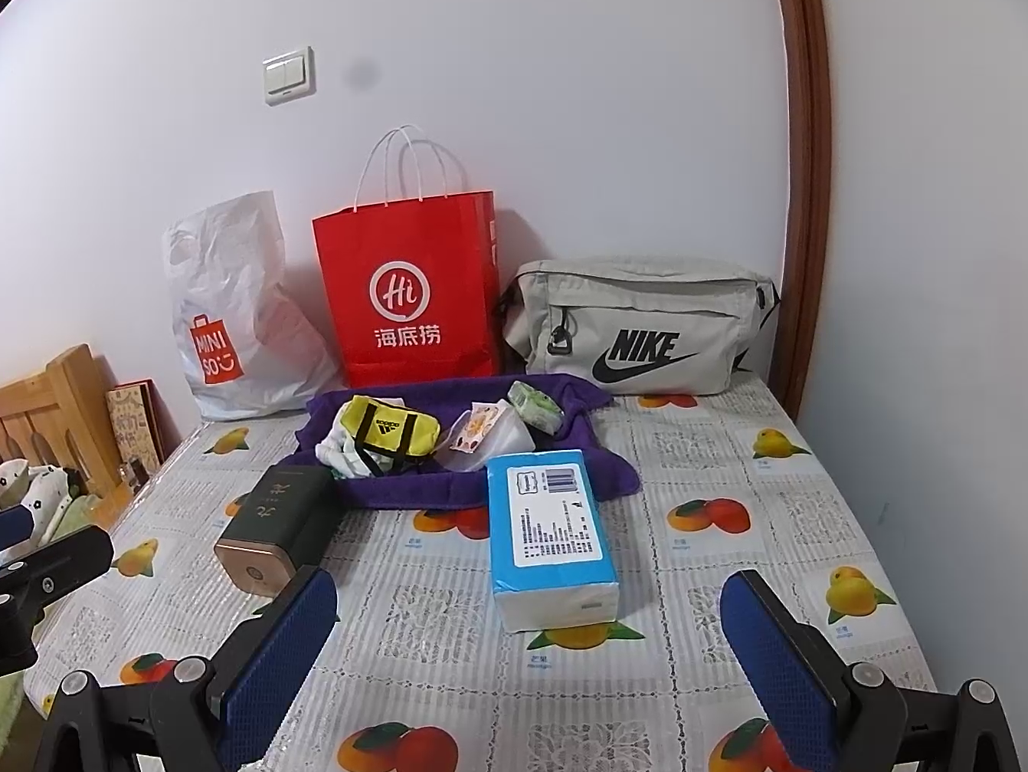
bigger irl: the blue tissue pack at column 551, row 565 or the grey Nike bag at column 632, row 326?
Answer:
the grey Nike bag
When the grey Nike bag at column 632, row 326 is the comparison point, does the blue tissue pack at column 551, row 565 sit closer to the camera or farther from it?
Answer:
closer
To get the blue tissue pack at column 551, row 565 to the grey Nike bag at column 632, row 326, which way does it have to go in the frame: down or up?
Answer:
up
